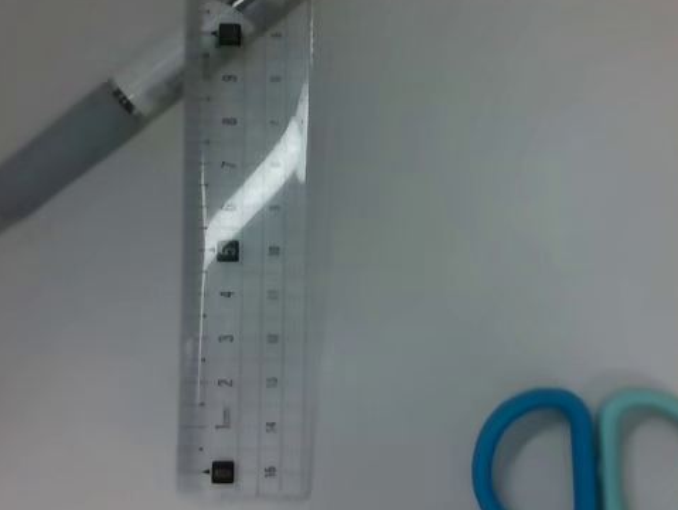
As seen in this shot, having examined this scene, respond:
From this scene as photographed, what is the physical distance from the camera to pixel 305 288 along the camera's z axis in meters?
0.203

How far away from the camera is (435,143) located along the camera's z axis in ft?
0.669

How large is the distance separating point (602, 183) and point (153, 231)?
10.7 centimetres

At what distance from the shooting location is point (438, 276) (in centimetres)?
20.0

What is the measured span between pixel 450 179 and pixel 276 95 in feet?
0.154

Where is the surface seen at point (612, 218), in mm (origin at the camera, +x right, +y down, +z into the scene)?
(64, -8, 198)

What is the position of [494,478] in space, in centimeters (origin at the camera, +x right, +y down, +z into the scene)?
(3.5, 5.1, 19.5)

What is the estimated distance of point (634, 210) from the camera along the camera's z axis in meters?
0.197

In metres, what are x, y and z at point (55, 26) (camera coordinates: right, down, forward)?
(-0.069, -0.056, 0.217)

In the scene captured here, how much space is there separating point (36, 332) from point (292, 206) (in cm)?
6.7

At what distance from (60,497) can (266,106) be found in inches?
4.05

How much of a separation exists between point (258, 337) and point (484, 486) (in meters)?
0.062

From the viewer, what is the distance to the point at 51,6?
0.217 m

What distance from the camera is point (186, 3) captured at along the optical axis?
8.39 inches

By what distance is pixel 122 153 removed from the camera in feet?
0.694

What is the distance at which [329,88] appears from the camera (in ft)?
0.682

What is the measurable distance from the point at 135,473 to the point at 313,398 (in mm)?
44

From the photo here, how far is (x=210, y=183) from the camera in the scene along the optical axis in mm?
208
